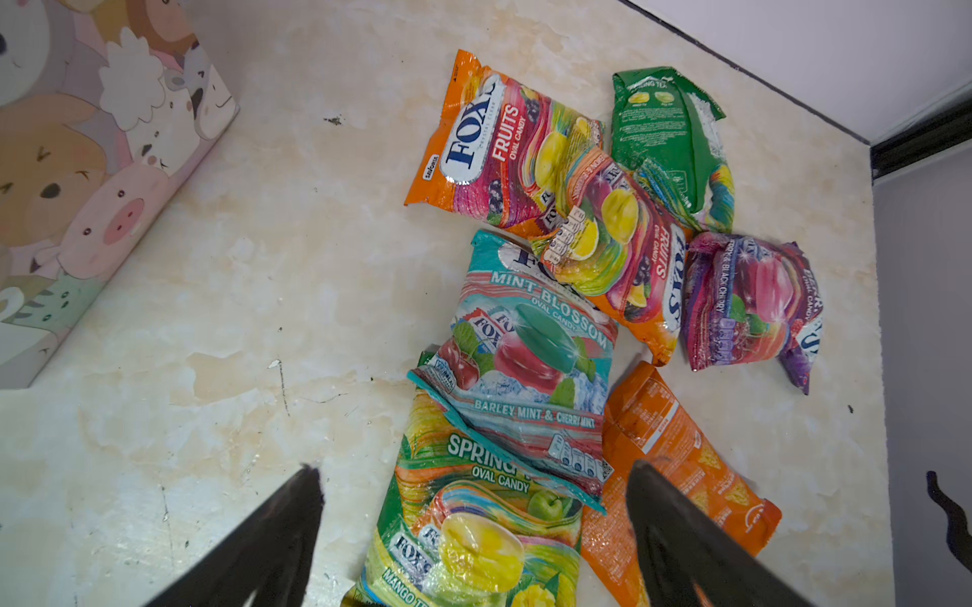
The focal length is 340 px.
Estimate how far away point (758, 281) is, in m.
0.277
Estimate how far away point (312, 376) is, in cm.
22.7
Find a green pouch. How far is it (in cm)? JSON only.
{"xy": [666, 144], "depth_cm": 30.7}
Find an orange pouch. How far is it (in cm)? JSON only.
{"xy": [491, 169], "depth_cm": 26.2}
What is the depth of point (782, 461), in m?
0.295
